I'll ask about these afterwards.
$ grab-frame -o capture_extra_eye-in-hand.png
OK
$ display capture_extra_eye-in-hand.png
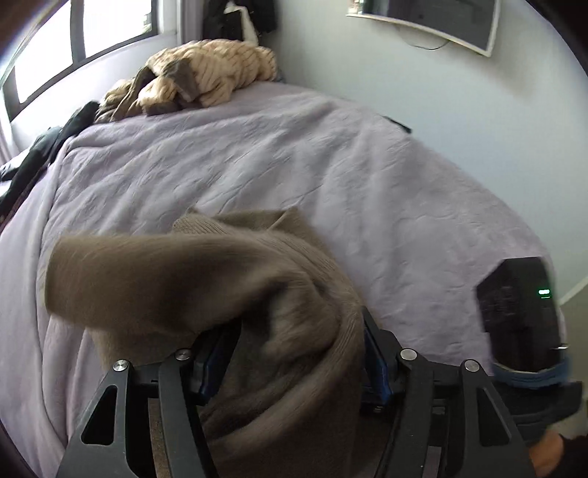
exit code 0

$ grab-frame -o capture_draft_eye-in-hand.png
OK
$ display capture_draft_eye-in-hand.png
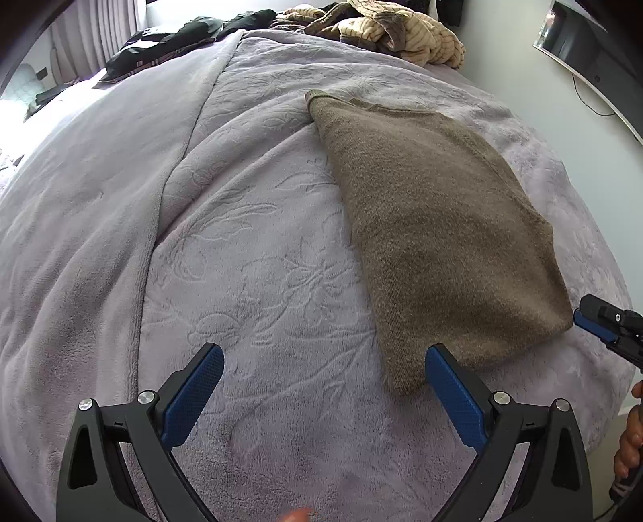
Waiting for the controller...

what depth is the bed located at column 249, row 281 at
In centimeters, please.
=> 15.1
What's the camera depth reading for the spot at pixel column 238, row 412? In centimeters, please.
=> 11.1
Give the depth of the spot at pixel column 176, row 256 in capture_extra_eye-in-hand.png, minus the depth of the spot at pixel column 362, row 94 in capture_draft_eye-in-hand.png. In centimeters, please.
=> -19.6
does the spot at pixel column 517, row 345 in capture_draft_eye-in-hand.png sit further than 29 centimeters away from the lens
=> no
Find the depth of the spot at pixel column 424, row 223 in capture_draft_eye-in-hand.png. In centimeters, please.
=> 14.7
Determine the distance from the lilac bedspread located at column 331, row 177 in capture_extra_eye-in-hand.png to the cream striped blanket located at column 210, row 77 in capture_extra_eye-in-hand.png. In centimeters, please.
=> 39.6
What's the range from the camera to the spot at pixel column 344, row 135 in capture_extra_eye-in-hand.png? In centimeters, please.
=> 32.3
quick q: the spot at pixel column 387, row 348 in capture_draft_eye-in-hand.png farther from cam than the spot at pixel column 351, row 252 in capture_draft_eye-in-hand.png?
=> no
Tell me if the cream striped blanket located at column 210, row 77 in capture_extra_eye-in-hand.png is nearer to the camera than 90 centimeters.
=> yes
